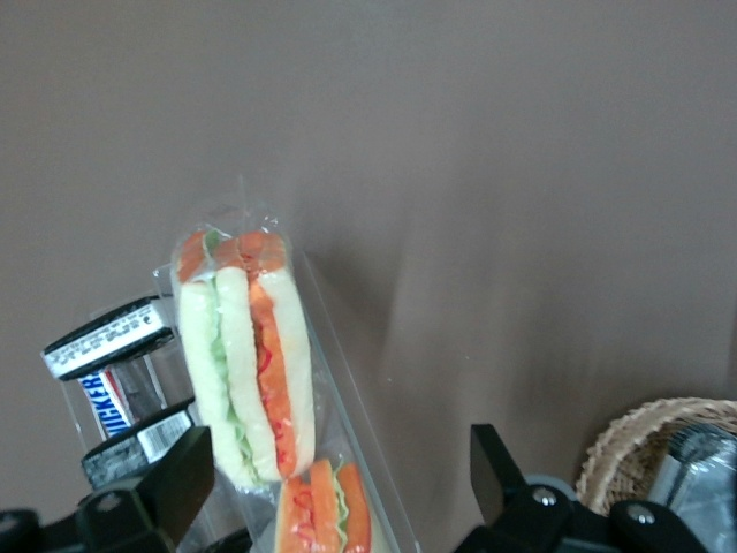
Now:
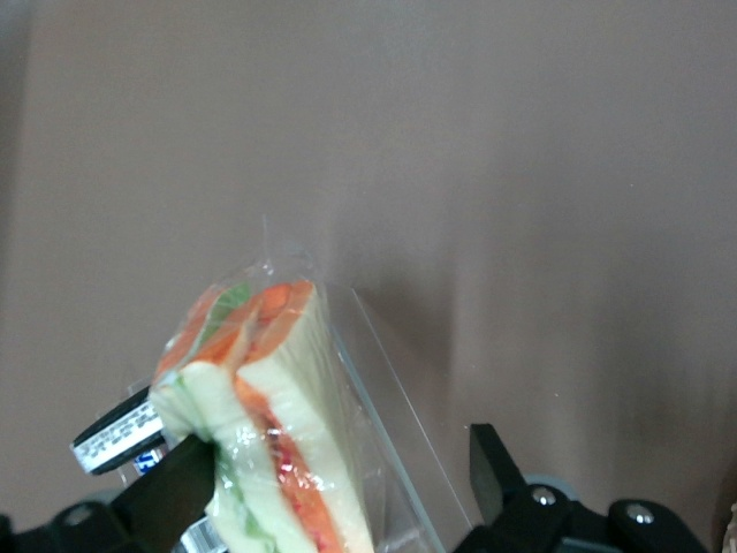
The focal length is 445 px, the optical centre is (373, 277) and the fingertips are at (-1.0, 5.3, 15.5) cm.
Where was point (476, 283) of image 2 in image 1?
[412, 260]
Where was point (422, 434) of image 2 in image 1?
[352, 383]
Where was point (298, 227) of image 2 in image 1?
[260, 190]
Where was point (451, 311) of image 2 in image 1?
[390, 282]
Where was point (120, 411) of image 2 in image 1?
[91, 326]
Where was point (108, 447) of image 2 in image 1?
[78, 356]
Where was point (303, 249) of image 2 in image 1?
[268, 206]
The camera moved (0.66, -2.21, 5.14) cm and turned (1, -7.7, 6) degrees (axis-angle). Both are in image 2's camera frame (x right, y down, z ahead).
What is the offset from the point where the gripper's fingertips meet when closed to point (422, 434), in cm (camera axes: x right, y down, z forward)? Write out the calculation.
Match in image 1: (352, 383)
Lens distortion: small
With the camera's turn undone = (352, 383) rotated by (-1, 7.7, -6) degrees = (424, 390)
Shift in y = 390 - 434 = -44 px
Pixels from centre = 390 - 277 = 113 px
Depth = (focal length * move down - pixels from centre * move ahead) / shift = (445 * (-2.21) - 113 * 5.14) / (-44) = (-983.45 - 580.82) / (-44) = -1564.27 / (-44) = 35.6 cm
Right of the camera ~ 3.9 cm
Down from the camera ~ 12.7 cm
From the fingertips = (right, down, depth) - fingertips = (3.9, 12.7, 35.6) - (-1.0, 5.3, 15.5) = (4.9, 7.4, 20.1) cm
Between the fingers? no
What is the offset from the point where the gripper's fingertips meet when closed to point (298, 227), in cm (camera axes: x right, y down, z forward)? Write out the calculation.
Match in image 1: (260, 190)
Lens distortion: small, but there's too little parallax to triangulate reliably
Depth ~ 37.9 cm
Right of the camera = (x - centre x) * depth / focal length = (298 - 373) * 37.9 / 445 = -6.4 cm
Down from the camera = (y - centre y) * depth / focal length = (227 - 277) * 37.9 / 445 = -4.3 cm
From the fingertips = (right, down, depth) - fingertips = (-6.4, -4.3, 37.9) - (-1.0, 5.3, 15.5) = (-5.4, -9.6, 22.4) cm
Between the fingers? no
